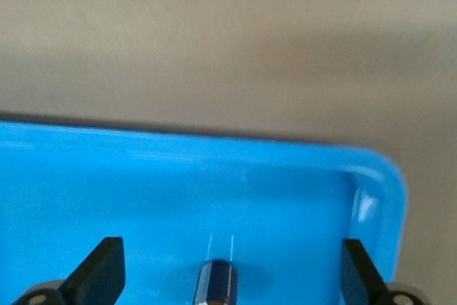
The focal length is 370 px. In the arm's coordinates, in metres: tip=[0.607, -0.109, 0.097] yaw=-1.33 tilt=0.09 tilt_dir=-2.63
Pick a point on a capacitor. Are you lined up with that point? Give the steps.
Capacitor: at (215, 298)
Where the gripper would land: (237, 182)
Error right in the image ≈ -0.015 m
Error up in the image ≈ -0.062 m
Image right, in the arm's axes = (cos(yaw), sin(yaw)) = (cos(-1.33), sin(-1.33)) = (0.238, -0.971)
Image up, in the arm's axes = (-sin(yaw), cos(yaw)) = (0.971, 0.238)
Move = error right · image right + error up · image up = -0.015 · (0.238, -0.971) + (-0.062) · (0.971, 0.238) = (-0.064, 0.000) m
New position = tip + move = (0.607, -0.109) + (-0.064, 0.000) = (0.543, -0.109) m
Distance to move = √((-0.064)² + 0.000²) = 0.064 m
Lined up (within 0.02 m)? 0.064 ≥ 0.02, so no
